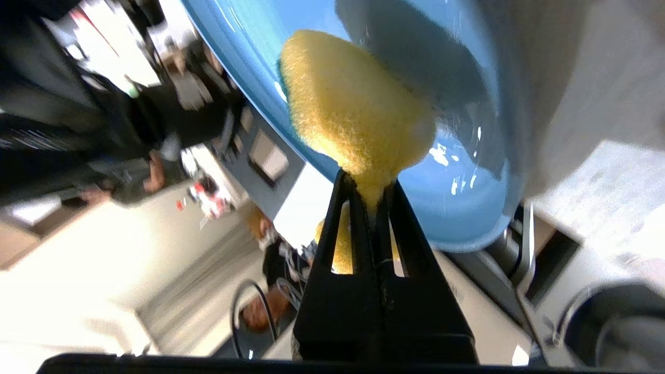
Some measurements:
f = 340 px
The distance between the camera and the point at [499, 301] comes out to 31.2 cm.
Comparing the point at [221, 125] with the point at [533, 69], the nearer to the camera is the point at [533, 69].
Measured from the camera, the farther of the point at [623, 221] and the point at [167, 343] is the point at [167, 343].
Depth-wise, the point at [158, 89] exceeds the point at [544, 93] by 24.6 cm.
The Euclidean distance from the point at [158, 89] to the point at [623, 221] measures 37.9 cm.
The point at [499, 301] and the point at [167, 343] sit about 425.0 cm from each other.
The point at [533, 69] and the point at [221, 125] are 35.1 cm apart.
